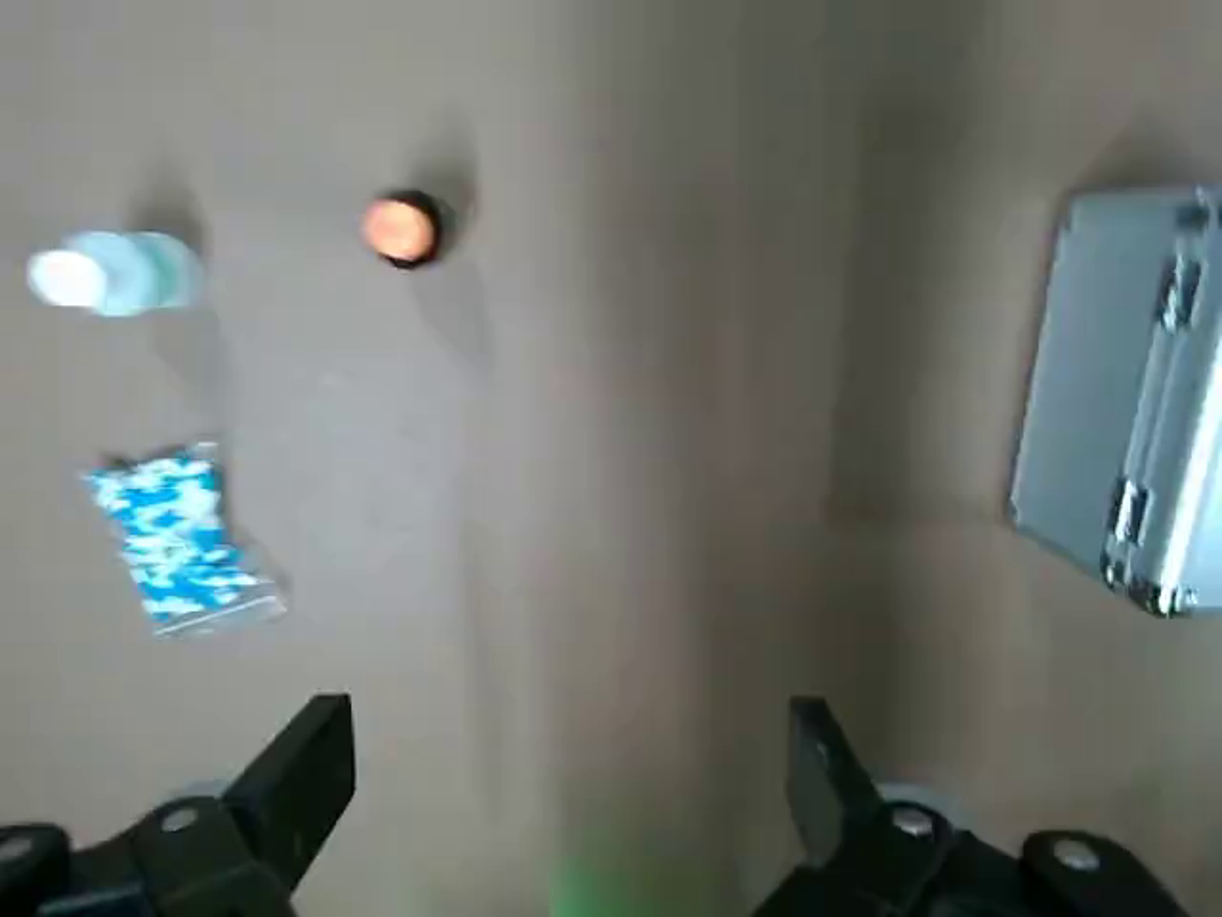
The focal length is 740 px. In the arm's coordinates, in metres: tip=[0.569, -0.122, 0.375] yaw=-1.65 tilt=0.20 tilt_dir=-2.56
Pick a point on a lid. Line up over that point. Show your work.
Lid: pixel (65, 277)
Where the gripper would land: (543, 388)
Offset right in the image ~ -0.245 m
Offset up in the image ~ 0.081 m
Image right, in the arm's axes = (cos(yaw), sin(yaw)) = (cos(-1.65), sin(-1.65)) = (-0.079, -0.997)
Image up, in the arm's axes = (-sin(yaw), cos(yaw)) = (0.997, -0.079)
Move = offset right * image right + offset up * image up = -0.245 * (-0.079, -0.997) + 0.081 * (0.997, -0.079) = (0.100, 0.238) m
Goal = tip + move = (0.569, -0.122) + (0.100, 0.238) = (0.669, 0.116) m
Length of the move = sqrt(0.100**2 + 0.238**2) = 0.258 m
Lined up before the move (within 0.02 m)? 0.258 >= 0.02, so no
